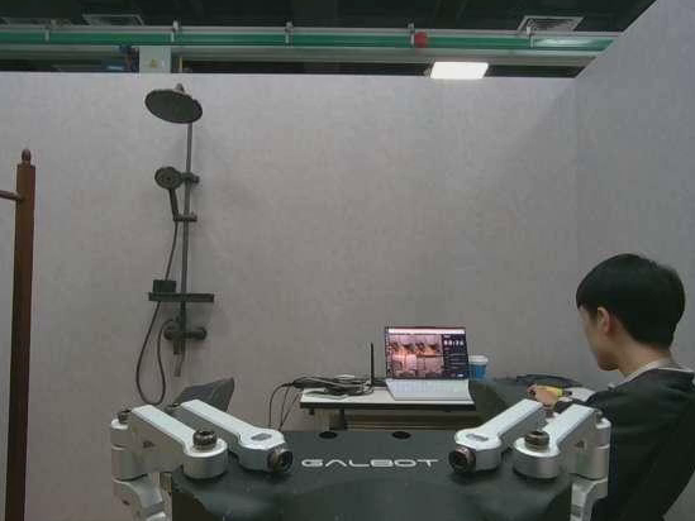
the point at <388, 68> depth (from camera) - 5.33 m.
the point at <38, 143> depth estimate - 2.27 m.
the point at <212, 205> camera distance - 2.28 m.
